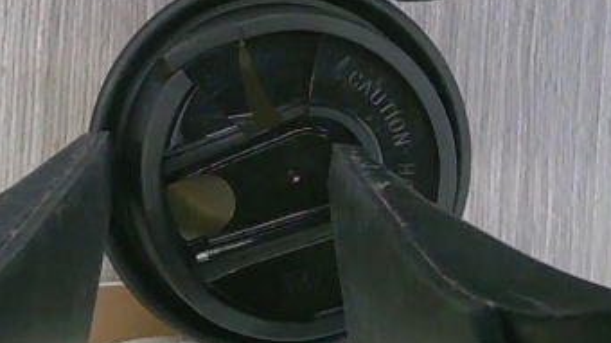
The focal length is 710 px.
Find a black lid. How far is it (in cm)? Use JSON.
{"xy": [274, 158], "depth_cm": 15.1}
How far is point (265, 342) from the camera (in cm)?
16.0
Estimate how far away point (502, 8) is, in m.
0.293
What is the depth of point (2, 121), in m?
0.237
